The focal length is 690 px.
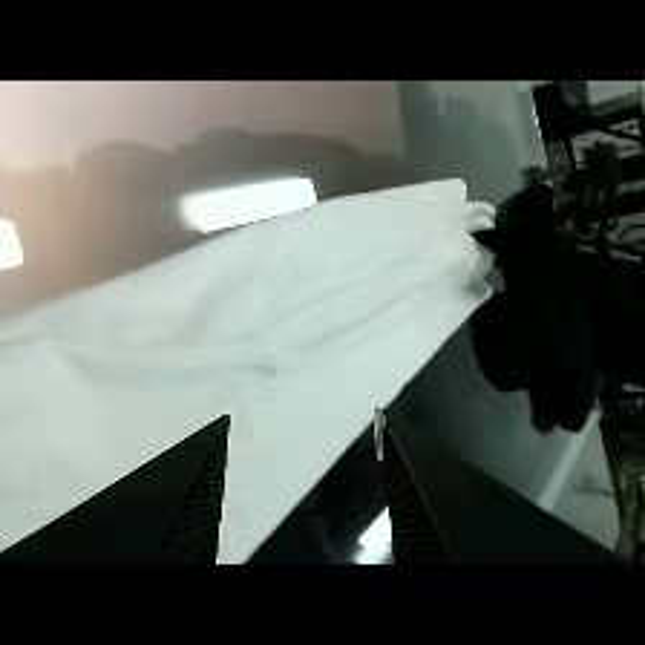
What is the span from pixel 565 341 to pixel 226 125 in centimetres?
70.2

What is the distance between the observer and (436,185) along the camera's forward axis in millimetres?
770

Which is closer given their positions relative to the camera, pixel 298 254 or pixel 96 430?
pixel 96 430

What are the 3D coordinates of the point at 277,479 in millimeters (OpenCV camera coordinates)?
(-16, 102, 480)

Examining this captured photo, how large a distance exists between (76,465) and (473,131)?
718 millimetres

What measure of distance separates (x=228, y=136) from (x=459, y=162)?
16.86 inches

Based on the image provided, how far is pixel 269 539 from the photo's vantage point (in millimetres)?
467

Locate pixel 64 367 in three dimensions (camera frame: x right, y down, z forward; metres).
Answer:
(-0.122, 0.017, 0.357)

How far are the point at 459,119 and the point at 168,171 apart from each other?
1.738ft

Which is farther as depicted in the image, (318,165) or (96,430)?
(318,165)

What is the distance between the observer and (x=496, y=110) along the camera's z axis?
981mm

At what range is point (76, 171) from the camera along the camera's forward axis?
0.385 meters

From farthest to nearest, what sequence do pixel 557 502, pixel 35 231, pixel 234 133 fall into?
pixel 557 502
pixel 234 133
pixel 35 231

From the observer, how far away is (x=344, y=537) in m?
0.541

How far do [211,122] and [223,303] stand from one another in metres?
0.131

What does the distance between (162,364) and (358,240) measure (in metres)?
0.260

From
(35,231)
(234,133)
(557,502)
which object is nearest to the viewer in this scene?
(35,231)

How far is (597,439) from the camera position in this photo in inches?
47.75

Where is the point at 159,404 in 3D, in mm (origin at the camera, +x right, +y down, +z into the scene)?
(-82, 42, 405)

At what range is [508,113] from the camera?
102.0cm

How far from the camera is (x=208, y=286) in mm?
447

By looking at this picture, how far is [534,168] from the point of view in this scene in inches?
43.07

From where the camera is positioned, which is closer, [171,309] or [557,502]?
[171,309]
